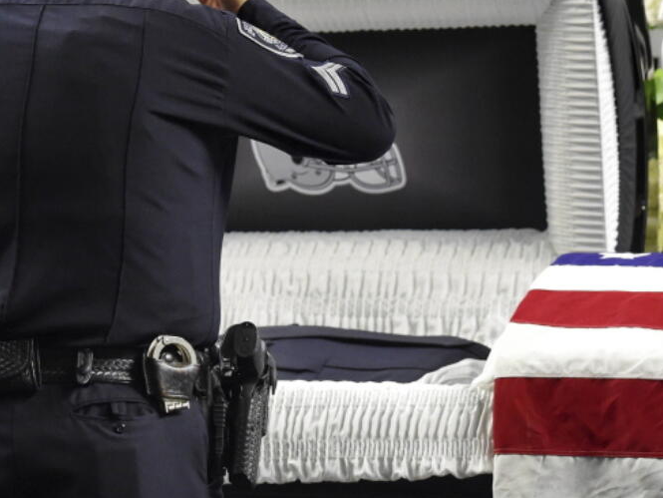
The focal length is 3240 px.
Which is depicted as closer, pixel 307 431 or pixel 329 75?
pixel 329 75

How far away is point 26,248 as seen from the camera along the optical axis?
10.3 ft

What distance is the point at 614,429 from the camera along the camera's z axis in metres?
3.81

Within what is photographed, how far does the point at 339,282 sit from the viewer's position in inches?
231

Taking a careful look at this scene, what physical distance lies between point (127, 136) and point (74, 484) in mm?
348

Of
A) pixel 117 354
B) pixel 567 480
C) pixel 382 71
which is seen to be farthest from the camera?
pixel 382 71

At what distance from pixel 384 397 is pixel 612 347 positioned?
35 centimetres

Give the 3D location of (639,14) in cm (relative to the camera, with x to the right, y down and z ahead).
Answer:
(49, -37, 513)

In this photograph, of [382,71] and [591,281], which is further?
[382,71]

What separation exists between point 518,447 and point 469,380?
86cm

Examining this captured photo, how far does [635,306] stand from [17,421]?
1.21m

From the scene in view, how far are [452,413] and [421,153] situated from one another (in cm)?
200

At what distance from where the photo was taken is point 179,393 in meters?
3.18

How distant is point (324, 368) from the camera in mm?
5033

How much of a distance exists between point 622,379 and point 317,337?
5.10ft

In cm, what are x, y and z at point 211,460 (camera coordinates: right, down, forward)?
(-12, 22, 337)

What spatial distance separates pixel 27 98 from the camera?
318cm

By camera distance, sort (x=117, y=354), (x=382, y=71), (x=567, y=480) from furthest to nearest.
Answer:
(x=382, y=71)
(x=567, y=480)
(x=117, y=354)

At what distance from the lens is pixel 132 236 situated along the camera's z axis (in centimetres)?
316

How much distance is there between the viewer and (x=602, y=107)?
17.6 ft

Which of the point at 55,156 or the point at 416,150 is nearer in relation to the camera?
the point at 55,156

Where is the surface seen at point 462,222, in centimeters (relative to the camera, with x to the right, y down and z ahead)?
(24, -5, 601)

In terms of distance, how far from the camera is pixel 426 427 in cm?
406
